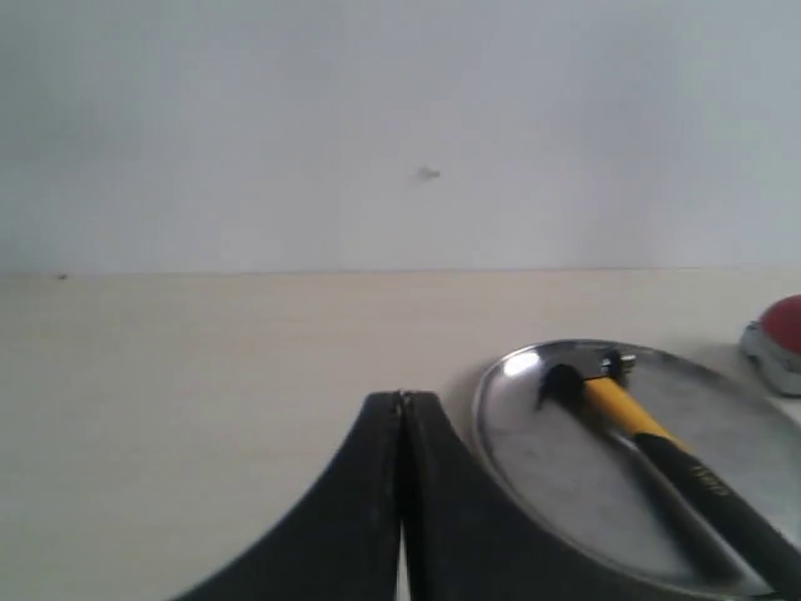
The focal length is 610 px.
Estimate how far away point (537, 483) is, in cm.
43.2
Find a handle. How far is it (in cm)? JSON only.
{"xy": [746, 531], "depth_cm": 36.3}
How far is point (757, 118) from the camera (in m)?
0.678
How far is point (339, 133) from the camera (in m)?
0.625
